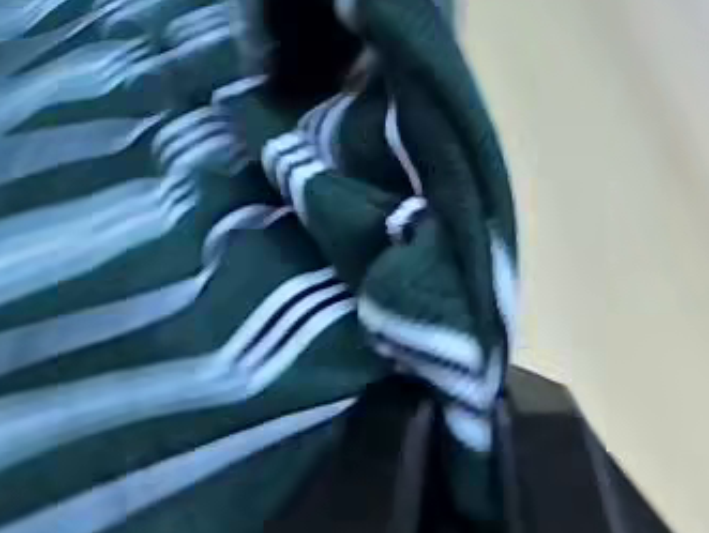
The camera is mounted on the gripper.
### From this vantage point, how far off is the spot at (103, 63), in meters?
0.172 meters

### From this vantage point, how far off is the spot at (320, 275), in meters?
0.120 meters

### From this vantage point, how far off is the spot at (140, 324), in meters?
0.125 meters

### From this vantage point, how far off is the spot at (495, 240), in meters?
0.080 meters

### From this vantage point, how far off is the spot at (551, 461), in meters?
0.065 meters

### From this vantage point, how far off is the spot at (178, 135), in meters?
0.155 meters

